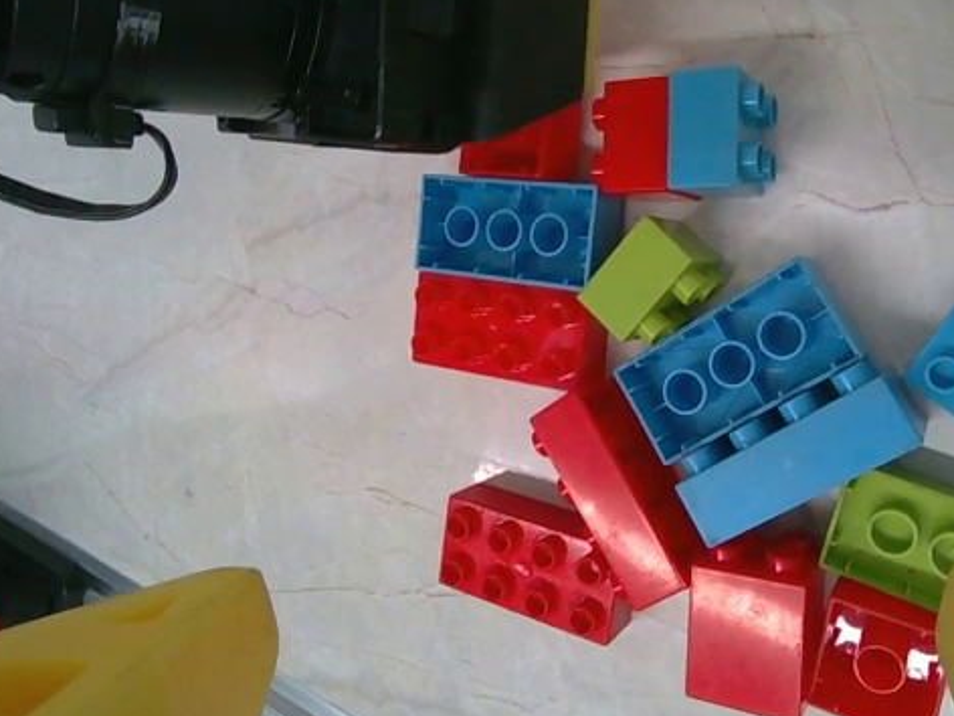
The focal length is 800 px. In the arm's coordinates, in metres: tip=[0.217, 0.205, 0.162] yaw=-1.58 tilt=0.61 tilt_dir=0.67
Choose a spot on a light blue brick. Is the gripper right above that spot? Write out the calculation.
Light blue brick: pixel (783, 344)
Spot straight below the gripper: (792, 442)
Gap right in the picture: about -0.005 m
Gap up in the picture: about 0.025 m
Picture right, in the arm's axes = (cos(yaw), sin(yaw)) = (cos(-1.58), sin(-1.58)) = (-0.009, -1.000)
Picture up, in the arm's axes = (-sin(yaw), cos(yaw)) = (1.000, -0.009)
Move = gap right * picture right + gap up * picture up = -0.005 * (-0.009, -1.000) + 0.025 * (1.000, -0.009) = (0.025, 0.005) m
New position = tip + move = (0.217, 0.205) + (0.025, 0.005) = (0.242, 0.210) m
Distance to move = sqrt(0.025^2 + 0.005^2) = 0.025 m
Lined up (within 0.02 m)? 0.025 >= 0.02, so no
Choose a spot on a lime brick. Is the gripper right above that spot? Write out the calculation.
Lime brick: pixel (904, 530)
Spot straight below the gripper: (792, 442)
Gap right in the picture: about 0.025 m
Gap up in the picture: about -0.026 m
Picture right, in the arm's axes = (cos(yaw), sin(yaw)) = (cos(-1.58), sin(-1.58)) = (-0.009, -1.000)
Picture up, in the arm's axes = (-sin(yaw), cos(yaw)) = (1.000, -0.009)
Move = gap right * picture right + gap up * picture up = 0.025 * (-0.009, -1.000) + (-0.026) * (1.000, -0.009) = (-0.026, -0.025) m
New position = tip + move = (0.217, 0.205) + (-0.026, -0.025) = (0.191, 0.180) m
Distance to move = sqrt((-0.026)^2 + (-0.025)^2) = 0.036 m
Lined up (within 0.02 m)? 0.036 >= 0.02, so no
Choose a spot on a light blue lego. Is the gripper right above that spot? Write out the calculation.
Light blue lego: pixel (724, 112)
Spot straight below the gripper: (792, 442)
Gap right in the picture: about -0.017 m
Gap up in the picture: about 0.087 m
Picture right, in the arm's axes = (cos(yaw), sin(yaw)) = (cos(-1.58), sin(-1.58)) = (-0.009, -1.000)
Picture up, in the arm's axes = (-sin(yaw), cos(yaw)) = (1.000, -0.009)
Move = gap right * picture right + gap up * picture up = -0.017 * (-0.009, -1.000) + 0.087 * (1.000, -0.009) = (0.087, 0.016) m
New position = tip + move = (0.217, 0.205) + (0.087, 0.016) = (0.304, 0.221) m
Distance to move = sqrt(0.087^2 + 0.016^2) = 0.088 m
Lined up (within 0.02 m)? 0.088 >= 0.02, so no
